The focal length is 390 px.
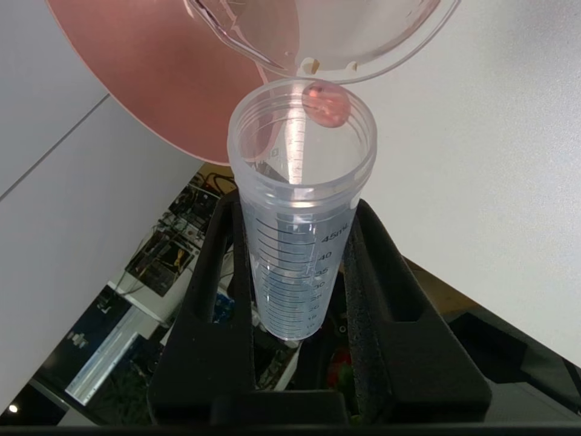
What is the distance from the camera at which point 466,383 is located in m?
0.068

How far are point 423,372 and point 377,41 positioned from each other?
7.55 inches

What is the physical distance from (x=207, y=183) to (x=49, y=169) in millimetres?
2272

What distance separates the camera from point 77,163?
41.3cm

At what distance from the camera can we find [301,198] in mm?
91

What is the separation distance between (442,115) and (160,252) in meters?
2.486

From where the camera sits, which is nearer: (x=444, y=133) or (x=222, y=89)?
(x=444, y=133)

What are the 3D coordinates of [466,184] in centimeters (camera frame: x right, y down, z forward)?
(11.5, -2.2, 26.5)

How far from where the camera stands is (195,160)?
0.753 metres

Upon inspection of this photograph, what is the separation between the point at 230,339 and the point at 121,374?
9.284ft

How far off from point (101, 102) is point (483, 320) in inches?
73.88

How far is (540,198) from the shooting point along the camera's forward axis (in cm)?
24.3

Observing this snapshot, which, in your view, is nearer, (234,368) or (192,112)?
(234,368)

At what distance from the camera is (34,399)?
205.2cm

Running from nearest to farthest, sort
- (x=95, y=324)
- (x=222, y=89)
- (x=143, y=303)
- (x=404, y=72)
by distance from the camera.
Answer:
1. (x=404, y=72)
2. (x=222, y=89)
3. (x=143, y=303)
4. (x=95, y=324)

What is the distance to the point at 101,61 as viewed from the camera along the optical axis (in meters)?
0.240

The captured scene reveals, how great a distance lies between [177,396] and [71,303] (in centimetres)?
62.3

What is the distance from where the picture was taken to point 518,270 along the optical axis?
311 mm

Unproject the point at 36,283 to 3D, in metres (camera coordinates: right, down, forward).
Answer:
(-0.317, 0.081, 0.460)

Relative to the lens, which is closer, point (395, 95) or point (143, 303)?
point (395, 95)

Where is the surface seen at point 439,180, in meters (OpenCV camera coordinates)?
(0.101, -0.026, 0.276)

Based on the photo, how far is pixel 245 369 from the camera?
0.070 meters

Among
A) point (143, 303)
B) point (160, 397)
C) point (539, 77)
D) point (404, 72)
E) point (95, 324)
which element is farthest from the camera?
point (95, 324)
